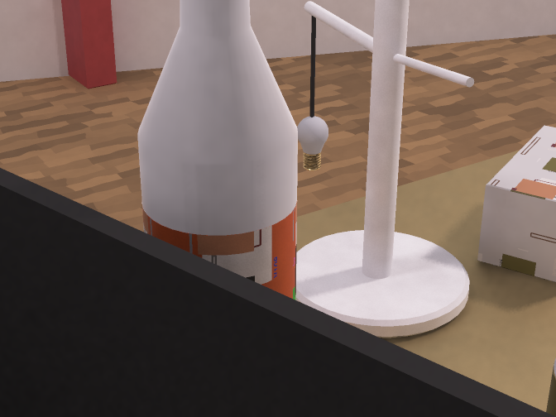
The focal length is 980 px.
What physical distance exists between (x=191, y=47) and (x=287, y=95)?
248.7 cm

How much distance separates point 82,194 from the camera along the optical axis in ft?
7.553

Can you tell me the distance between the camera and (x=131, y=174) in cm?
240.2

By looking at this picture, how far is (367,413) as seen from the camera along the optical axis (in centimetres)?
34.0

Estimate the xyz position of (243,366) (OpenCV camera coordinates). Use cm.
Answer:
(-1.3, 6.1, 37.7)

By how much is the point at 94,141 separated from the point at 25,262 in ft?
7.128

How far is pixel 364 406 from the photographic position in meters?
0.340

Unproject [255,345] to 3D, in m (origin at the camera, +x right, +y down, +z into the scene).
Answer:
(-0.009, 0.052, 0.368)

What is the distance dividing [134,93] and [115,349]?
8.316 ft

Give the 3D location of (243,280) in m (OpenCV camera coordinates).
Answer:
(-0.013, 0.027, 0.374)

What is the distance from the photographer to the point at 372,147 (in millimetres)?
637

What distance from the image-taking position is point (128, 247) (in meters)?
0.400

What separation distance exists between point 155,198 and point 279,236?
0.199 ft

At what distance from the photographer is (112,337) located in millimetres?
432

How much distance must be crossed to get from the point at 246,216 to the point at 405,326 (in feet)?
0.725

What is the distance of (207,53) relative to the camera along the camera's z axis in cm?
42.9

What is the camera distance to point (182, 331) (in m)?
0.395

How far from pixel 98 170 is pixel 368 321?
186.7 centimetres
